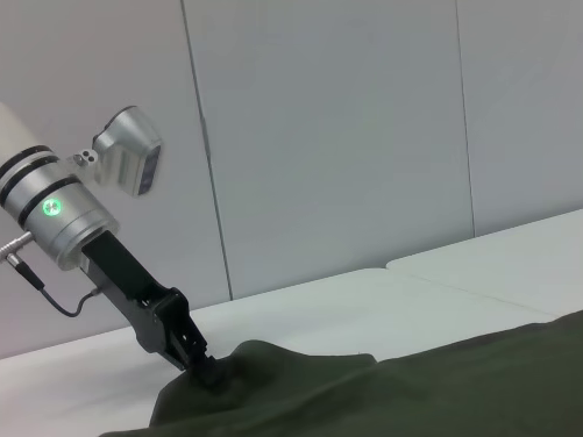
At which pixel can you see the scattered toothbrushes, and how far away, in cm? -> This photo doesn't show any scattered toothbrushes.
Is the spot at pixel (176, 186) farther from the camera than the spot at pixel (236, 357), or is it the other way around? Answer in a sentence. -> The spot at pixel (176, 186) is further.
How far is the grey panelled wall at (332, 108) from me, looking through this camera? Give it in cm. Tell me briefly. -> Roughly 91.6 cm.
